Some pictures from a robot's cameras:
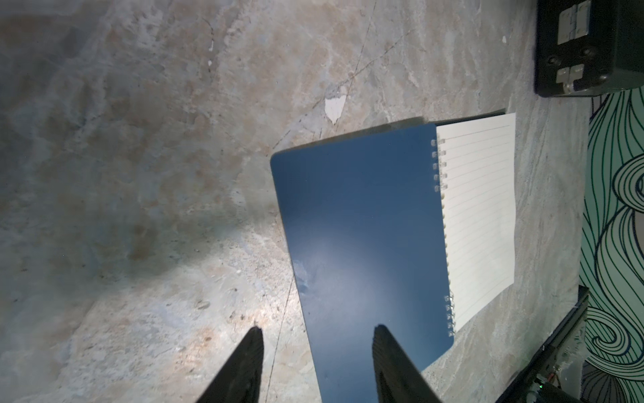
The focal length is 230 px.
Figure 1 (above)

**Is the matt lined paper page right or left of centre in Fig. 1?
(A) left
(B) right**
B

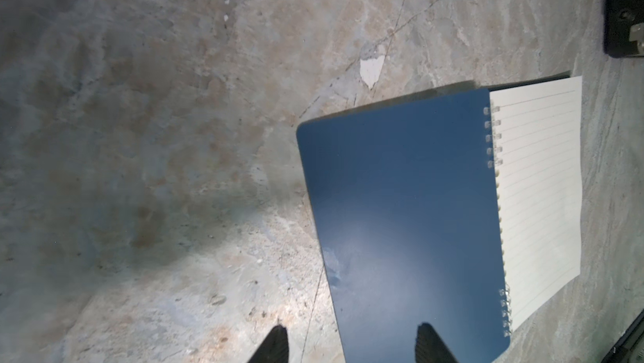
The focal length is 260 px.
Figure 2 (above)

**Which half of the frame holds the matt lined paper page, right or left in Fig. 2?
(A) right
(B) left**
A

